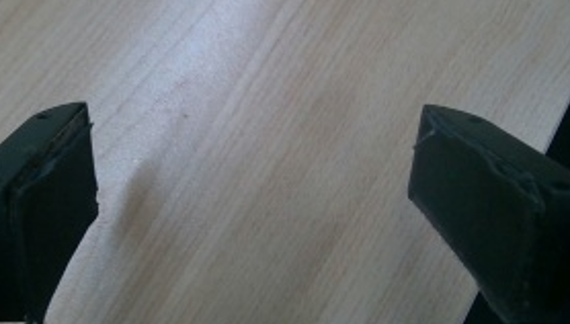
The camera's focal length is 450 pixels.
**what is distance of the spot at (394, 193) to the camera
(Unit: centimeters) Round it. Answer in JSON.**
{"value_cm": 13}

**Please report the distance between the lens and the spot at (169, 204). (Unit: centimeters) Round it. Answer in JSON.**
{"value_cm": 12}

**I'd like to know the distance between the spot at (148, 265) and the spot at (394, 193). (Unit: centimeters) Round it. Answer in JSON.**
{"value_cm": 7}

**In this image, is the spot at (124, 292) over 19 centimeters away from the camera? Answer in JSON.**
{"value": false}

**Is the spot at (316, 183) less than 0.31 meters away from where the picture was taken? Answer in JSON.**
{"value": true}

